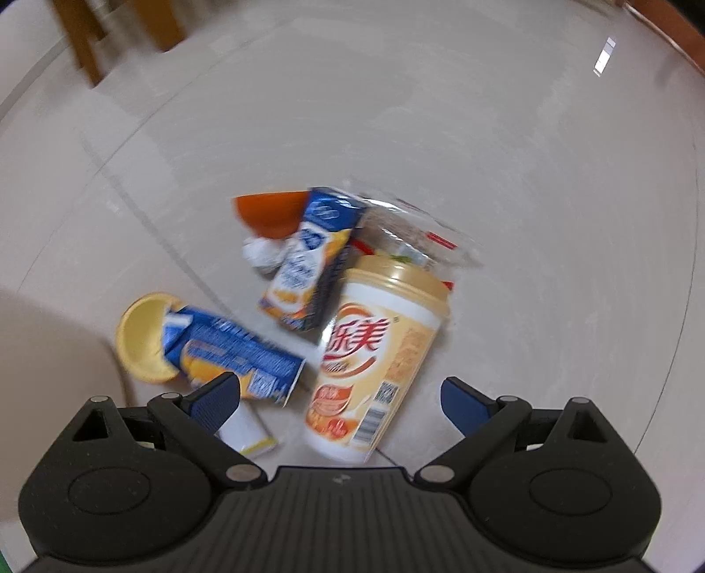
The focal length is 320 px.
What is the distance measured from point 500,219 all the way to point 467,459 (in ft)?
0.961

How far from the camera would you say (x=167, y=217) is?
13.10 inches

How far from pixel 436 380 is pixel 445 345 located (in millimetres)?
32

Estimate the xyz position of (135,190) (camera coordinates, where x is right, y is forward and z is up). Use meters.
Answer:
(-0.273, 0.350, 0.143)

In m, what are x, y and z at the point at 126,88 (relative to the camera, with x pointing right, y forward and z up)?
(-0.427, 0.437, 0.416)

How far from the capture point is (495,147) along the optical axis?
31.5cm

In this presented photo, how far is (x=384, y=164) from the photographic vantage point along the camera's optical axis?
0.323m

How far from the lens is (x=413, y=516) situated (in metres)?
0.045

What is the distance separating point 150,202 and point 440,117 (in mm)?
365

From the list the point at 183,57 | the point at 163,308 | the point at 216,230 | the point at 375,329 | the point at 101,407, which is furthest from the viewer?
the point at 183,57

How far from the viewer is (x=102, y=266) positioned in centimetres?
32.5

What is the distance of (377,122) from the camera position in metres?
0.338

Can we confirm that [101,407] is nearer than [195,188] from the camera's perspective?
Yes

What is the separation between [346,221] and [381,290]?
2.46 inches

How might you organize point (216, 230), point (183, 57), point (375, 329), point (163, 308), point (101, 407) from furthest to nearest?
1. point (183, 57)
2. point (216, 230)
3. point (163, 308)
4. point (375, 329)
5. point (101, 407)

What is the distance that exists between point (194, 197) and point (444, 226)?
0.275 metres

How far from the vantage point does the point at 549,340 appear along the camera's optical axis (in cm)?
26.4

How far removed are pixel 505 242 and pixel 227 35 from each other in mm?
607

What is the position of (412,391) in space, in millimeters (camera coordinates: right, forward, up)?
(60, 272, -80)

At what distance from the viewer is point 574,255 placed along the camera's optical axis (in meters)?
0.276

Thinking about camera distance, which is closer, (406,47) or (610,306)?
(610,306)

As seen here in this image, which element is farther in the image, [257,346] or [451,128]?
[451,128]

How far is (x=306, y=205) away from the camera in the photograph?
0.791ft
